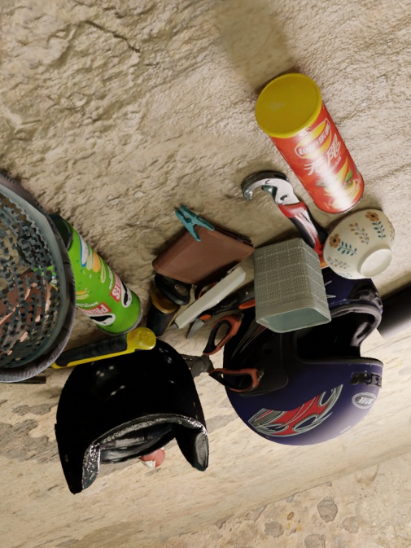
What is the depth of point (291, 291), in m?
1.040
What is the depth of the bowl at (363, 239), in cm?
110.5
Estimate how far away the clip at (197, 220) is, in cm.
94.4
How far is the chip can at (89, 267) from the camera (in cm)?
94.7
